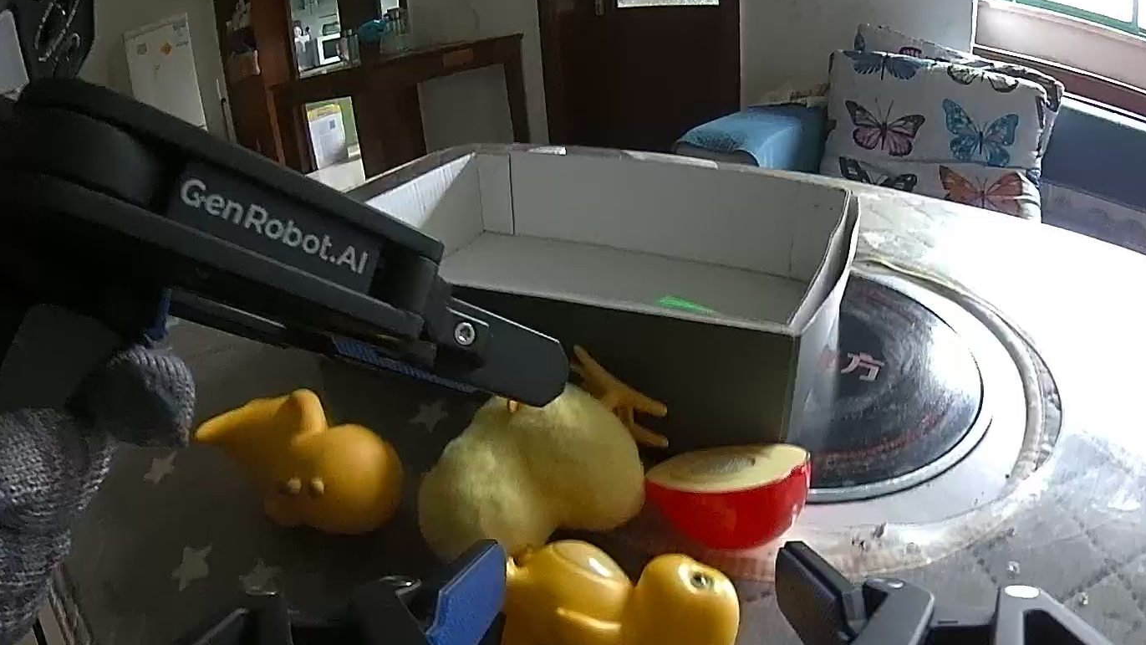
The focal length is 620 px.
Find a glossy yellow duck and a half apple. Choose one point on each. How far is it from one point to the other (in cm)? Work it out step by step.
Glossy yellow duck: pixel (624, 609), depth ~ 17.0 cm
Half apple: pixel (729, 496), depth ~ 19.6 cm
Difference across the image ~ 4.4 cm
Depth difference = 19.6 - 17.0 = 2.6 cm
Total distance = sqrt(difference across the image**2 + depth difference**2) = sqrt(4.4**2 + 2.6**2) = 5.1 cm
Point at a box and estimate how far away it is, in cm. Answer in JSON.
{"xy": [641, 341], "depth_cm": 23.5}
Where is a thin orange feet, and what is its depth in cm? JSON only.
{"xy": [620, 396], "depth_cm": 23.5}
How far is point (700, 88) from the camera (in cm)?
220.6
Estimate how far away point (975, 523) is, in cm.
22.3
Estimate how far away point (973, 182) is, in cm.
136.8
